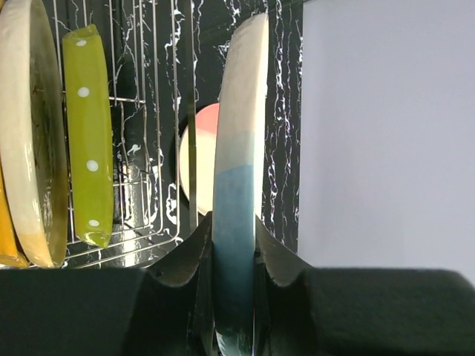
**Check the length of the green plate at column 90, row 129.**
6.7 in

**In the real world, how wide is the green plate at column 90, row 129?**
1.0 in

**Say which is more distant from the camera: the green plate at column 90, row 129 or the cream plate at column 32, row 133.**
the green plate

